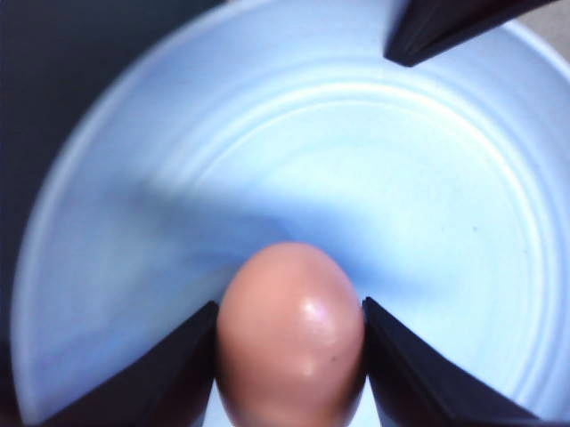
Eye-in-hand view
From where this photo was taken, how far away is the spot at pixel (393,294) in millimeters? Answer: Around 159 millimetres.
Check whether the distance from the camera to the spot at pixel (226,160) exceeds 70 millimetres. Yes or no? Answer: Yes.
From the camera, how far is the spot at pixel (277,275) in millimeters? Answer: 98 millimetres.
For this image, determine the depth of the spot at pixel (200,45). Report lengths in millimeters. Answer: I'd estimate 141 millimetres.
The spot at pixel (415,223) is how far from the camera in millimeters? Answer: Its depth is about 159 millimetres.
what depth is the spot at pixel (424,304) at
Report lengths in millimeters. Answer: 160 millimetres from the camera.
Depth reading at the spot at pixel (260,127) in millimeters? Answer: It's roughly 156 millimetres from the lens.
